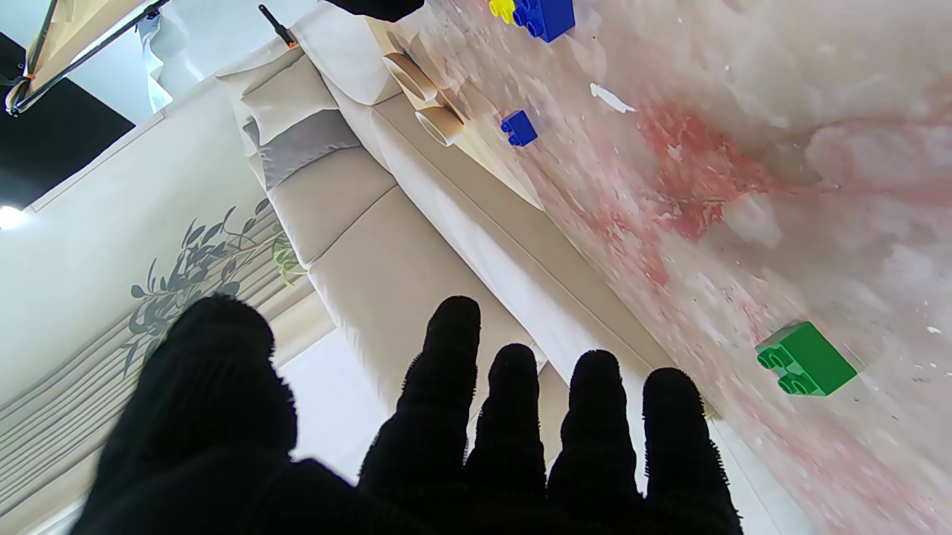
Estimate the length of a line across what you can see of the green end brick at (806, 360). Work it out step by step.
Physical size: about 3.4 cm
Edge pixels: (779, 384), (828, 341)
Size in the image = sqrt((828 - 779)^2 + (384 - 341)^2) = 65 px
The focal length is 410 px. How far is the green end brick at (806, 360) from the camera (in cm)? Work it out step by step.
Depth = focal length * physical size / size in the image = 410 * 3.4 / 65 = 21.4 cm
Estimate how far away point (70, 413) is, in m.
0.64
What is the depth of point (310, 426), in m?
0.57
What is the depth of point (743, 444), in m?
0.44
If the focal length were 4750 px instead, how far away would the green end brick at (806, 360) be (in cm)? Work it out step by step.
Depth = focal length * physical size / size in the image = 4750 * 3.4 / 65 = 248.5 cm
